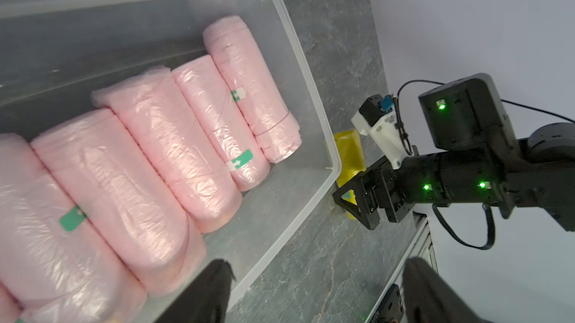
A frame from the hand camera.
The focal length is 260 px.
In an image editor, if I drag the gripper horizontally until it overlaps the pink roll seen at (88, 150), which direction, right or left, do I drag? left
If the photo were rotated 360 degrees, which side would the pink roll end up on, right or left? left
